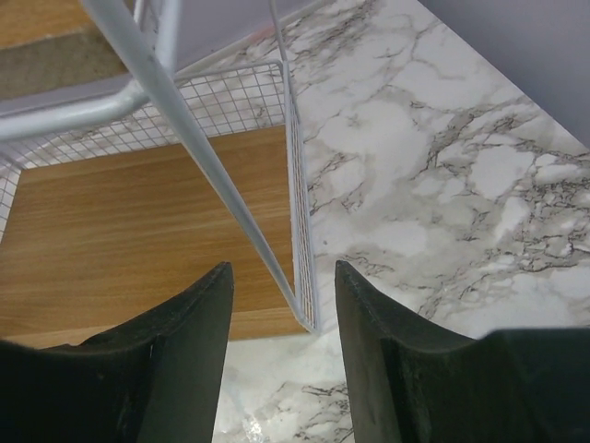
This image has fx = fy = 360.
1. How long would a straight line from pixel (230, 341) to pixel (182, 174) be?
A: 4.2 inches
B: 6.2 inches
B: 6.2 inches
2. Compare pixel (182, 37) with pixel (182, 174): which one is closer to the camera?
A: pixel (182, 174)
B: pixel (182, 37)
A: pixel (182, 174)
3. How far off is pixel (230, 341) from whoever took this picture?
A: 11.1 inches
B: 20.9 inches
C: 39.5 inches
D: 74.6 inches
A: 11.1 inches
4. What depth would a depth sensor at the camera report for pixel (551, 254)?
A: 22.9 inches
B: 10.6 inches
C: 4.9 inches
B: 10.6 inches
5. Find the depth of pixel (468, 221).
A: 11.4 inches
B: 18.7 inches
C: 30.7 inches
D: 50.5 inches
A: 11.4 inches
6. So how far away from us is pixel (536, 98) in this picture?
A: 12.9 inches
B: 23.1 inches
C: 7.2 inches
A: 12.9 inches
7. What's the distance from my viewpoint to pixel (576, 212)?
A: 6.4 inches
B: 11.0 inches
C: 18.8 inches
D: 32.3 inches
B: 11.0 inches
